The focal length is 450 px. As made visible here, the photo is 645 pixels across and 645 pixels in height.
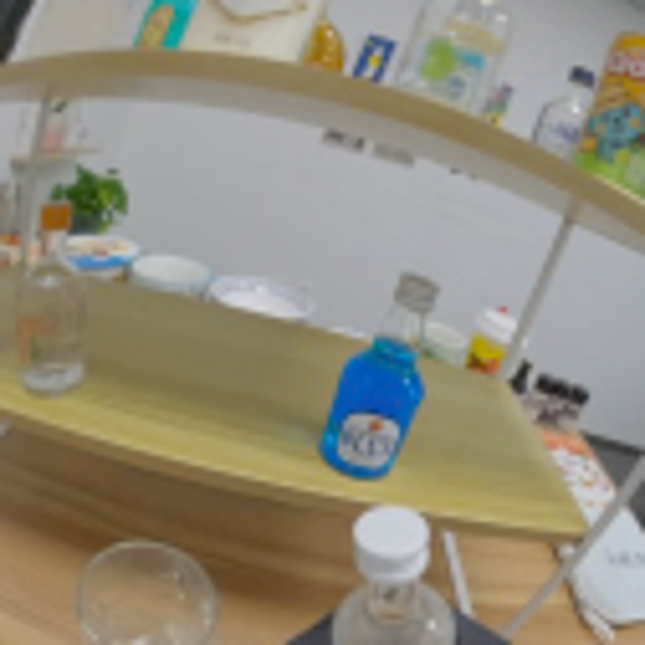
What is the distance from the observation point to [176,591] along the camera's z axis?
0.590 feet

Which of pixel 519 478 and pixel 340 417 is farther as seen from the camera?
pixel 519 478

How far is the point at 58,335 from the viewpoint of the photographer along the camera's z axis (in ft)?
0.64

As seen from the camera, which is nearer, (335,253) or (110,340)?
(110,340)

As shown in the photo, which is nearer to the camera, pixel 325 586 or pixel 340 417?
pixel 340 417

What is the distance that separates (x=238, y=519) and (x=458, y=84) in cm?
36.0

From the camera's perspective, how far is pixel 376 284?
81.26 inches

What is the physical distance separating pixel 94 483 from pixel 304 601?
21.5 cm

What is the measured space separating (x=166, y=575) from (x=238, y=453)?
7.0 cm

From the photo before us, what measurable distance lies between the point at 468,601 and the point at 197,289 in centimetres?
50.0

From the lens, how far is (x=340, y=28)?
1.63 meters

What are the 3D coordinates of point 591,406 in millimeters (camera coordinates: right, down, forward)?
(1565, 448, 2250)

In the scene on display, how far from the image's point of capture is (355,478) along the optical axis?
0.21m

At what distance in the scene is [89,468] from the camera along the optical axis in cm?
36.4

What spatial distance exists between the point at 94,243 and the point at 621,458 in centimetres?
295.0

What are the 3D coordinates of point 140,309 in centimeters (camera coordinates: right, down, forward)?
(-14.2, -1.4, 33.1)

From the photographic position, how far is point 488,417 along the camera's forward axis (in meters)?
0.31

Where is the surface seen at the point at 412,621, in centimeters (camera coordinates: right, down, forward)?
(2.1, 7.3, 9.1)

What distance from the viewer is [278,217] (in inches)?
77.47

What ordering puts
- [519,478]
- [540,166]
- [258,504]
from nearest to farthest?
1. [540,166]
2. [519,478]
3. [258,504]

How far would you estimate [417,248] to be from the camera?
78.37 inches

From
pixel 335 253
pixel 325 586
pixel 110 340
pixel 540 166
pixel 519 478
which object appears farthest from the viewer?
pixel 335 253

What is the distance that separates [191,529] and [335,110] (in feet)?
1.08
